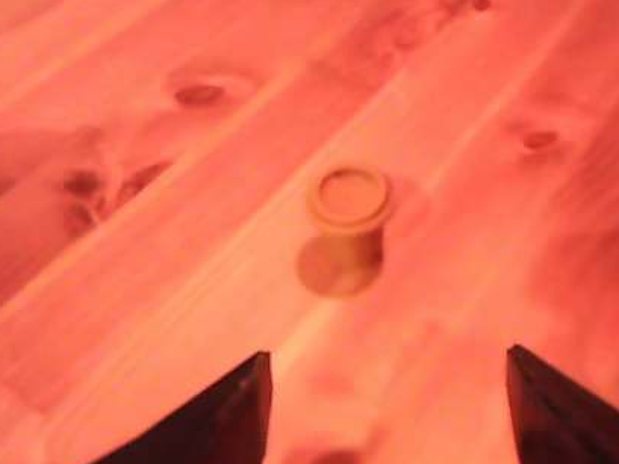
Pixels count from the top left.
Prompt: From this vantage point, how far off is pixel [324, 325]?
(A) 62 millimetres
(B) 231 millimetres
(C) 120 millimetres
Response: B

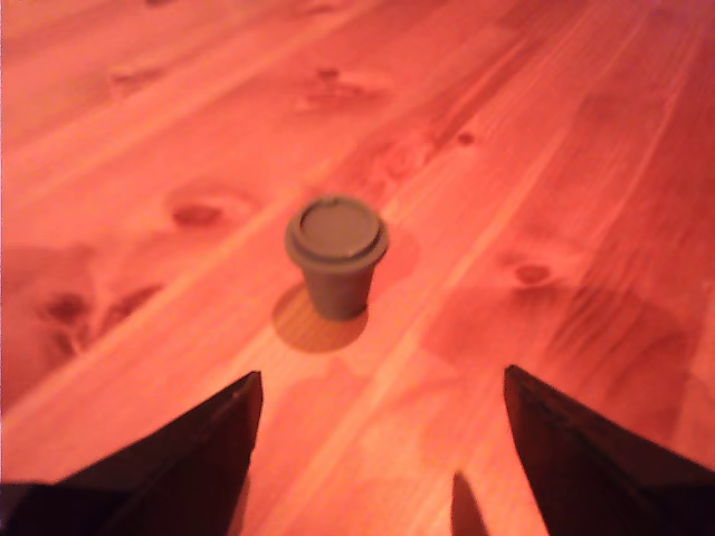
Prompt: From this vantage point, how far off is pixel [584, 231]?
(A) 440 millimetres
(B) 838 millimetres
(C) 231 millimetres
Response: C

